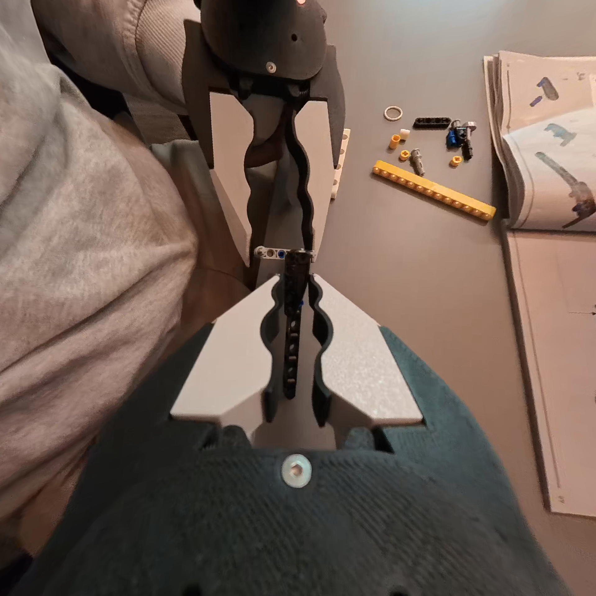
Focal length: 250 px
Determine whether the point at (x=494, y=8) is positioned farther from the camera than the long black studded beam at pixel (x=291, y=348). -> Yep
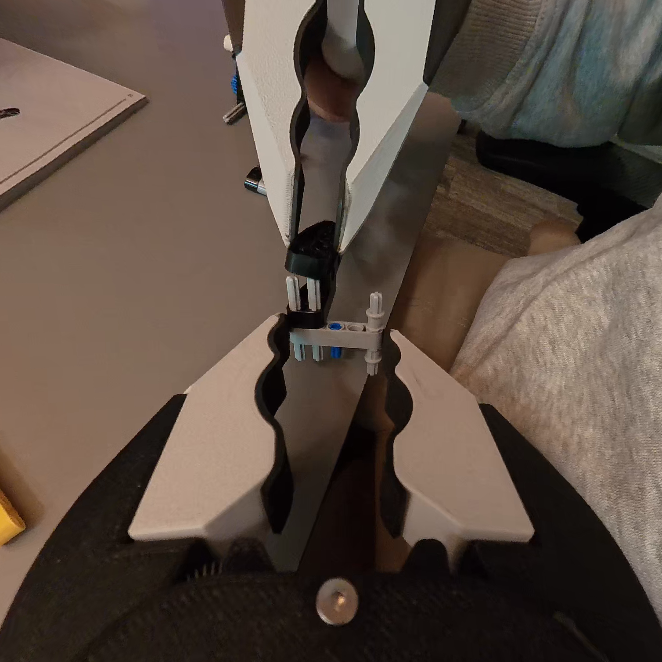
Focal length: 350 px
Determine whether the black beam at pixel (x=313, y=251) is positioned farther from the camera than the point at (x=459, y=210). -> Nope
